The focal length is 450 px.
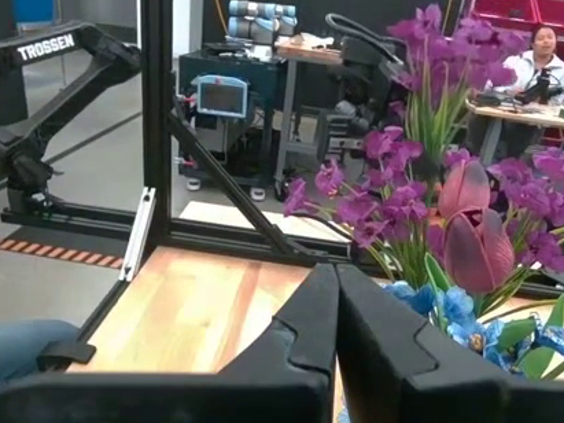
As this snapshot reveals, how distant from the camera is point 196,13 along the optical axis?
168.39 inches

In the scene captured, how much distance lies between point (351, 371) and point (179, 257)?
69.1 cm

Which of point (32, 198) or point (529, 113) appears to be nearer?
point (32, 198)

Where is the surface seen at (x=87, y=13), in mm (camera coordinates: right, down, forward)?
(-2064, -2103, 4700)

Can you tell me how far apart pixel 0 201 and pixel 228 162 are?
1.38 meters

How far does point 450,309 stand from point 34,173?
2.414 ft

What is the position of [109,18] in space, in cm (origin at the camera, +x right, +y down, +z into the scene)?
(-185.9, -207.6, 476.9)

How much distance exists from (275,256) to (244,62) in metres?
2.10

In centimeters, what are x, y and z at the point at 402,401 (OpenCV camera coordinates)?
(1.6, 2.6, 6.0)

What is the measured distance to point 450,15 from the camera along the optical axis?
401.5 centimetres

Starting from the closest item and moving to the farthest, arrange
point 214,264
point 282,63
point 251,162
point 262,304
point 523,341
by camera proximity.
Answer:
point 523,341 → point 262,304 → point 214,264 → point 282,63 → point 251,162

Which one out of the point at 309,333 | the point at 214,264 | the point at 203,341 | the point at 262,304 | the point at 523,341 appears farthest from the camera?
the point at 214,264

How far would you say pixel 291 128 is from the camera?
9.478ft

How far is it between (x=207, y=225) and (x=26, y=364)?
37.9 centimetres

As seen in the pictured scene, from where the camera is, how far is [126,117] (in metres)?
4.22

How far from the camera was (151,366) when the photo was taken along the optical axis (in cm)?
53.5

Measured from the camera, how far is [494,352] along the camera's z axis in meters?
0.22

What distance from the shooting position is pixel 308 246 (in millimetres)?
793

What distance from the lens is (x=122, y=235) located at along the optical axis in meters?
0.78

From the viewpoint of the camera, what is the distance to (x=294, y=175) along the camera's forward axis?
126.17 inches

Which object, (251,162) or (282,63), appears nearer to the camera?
(282,63)

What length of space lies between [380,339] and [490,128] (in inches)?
128.85

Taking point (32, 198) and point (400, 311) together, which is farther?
point (32, 198)
